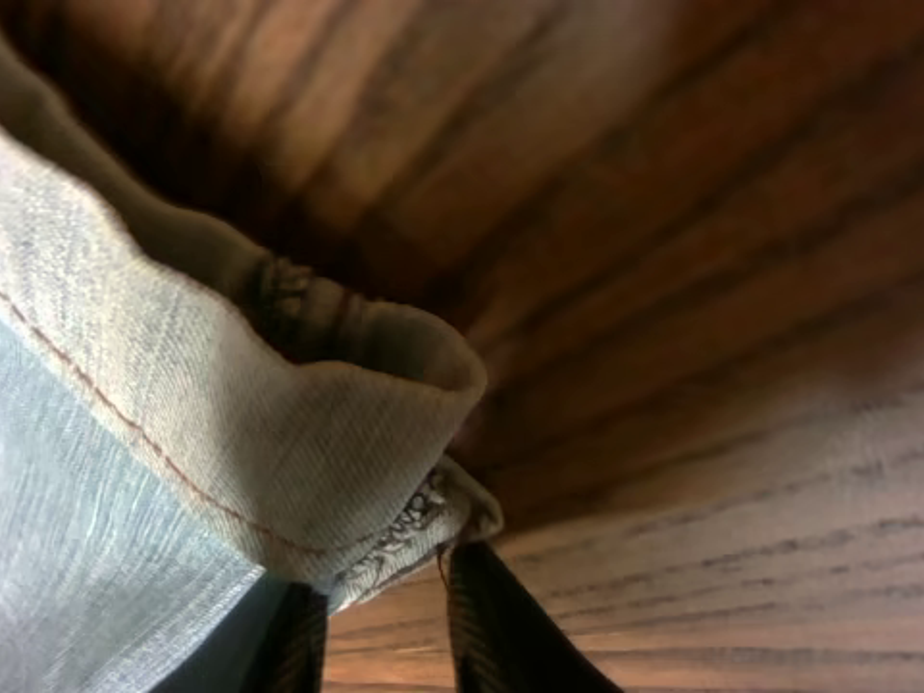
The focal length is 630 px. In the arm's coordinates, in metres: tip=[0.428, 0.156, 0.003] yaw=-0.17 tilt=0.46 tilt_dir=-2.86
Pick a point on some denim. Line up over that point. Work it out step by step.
Denim: at (143, 441)
Where the gripper would land: (386, 573)
Gap right in the picture ≈ -0.042 m
Gap up in the picture ≈ 0.013 m
Picture right, in the arm's axes = (cos(yaw), sin(yaw)) = (cos(-0.17), sin(-0.17)) = (0.986, -0.169)
Picture up, in the arm's axes = (-sin(yaw), cos(yaw)) = (0.169, 0.986)
Move = gap right * picture right + gap up * picture up = -0.042 * (0.986, -0.169) + 0.013 * (0.169, 0.986) = (-0.039, 0.020) m
New position = tip + move = (0.428, 0.156) + (-0.039, 0.020) = (0.389, 0.176) m
Length of the move = sqrt((-0.039)^2 + 0.020^2) = 0.044 m
Already lined up (within 0.02 m)? 0.044 >= 0.02, so no
